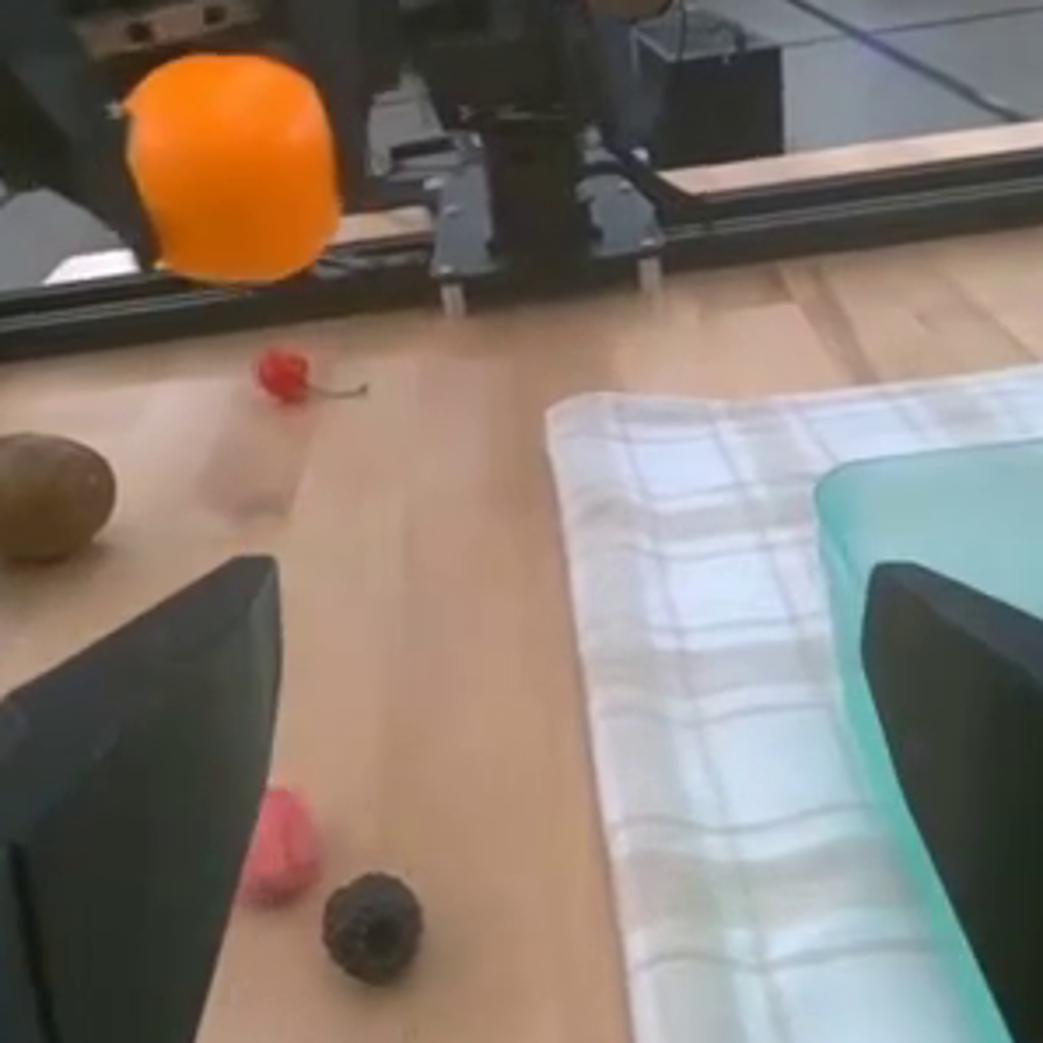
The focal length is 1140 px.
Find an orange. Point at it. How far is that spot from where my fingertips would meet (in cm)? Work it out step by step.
Where the fingertips would meet: pixel (588, 624), depth ≈ 10.9 cm
Orange: pixel (229, 141), depth ≈ 24.8 cm
Forward = object depth − fingertip depth = 24.8 − 10.9 = 13.9 cm
Right of the fingertips ≈ -6.5 cm
Down from the fingertips ≈ -8.2 cm
Straight-line distance = √(forward² + right² + down²) = √(13.9² + (-6.5)² + (-8.2)²) = 17.4 cm
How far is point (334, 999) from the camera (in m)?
0.265
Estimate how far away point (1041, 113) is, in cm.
332.6
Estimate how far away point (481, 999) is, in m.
0.259
